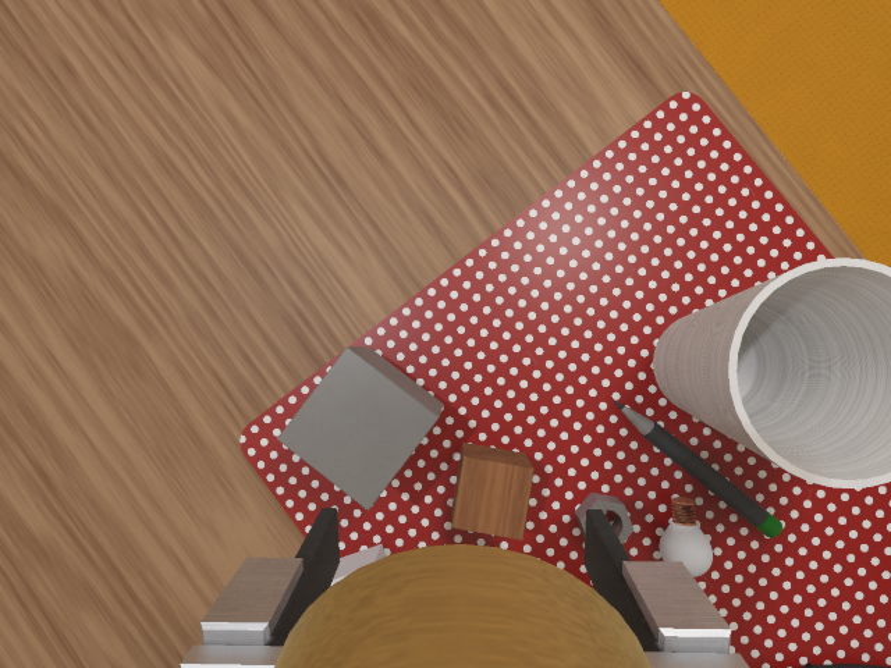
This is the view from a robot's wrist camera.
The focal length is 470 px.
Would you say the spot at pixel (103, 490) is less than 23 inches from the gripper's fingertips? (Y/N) Y
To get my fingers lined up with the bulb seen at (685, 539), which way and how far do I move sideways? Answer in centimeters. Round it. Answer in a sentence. The left-right offset of the bulb seen at (685, 539) with respect to the end effector is 12 centimeters to the right.
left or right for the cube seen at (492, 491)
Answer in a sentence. The cube seen at (492, 491) is positioned to the gripper's right.
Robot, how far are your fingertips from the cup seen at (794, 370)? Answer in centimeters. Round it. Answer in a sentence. The distance separating the cup seen at (794, 370) from the fingertips is 20 centimeters.
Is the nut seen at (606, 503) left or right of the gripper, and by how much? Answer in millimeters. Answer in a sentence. The sideways correction needed to align the end effector with the nut seen at (606, 503) is 80 millimeters to the right.
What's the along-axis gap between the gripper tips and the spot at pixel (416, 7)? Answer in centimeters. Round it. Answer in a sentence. Along where the gripper points, the separation between its tips and the spot at pixel (416, 7) is 16 centimeters.
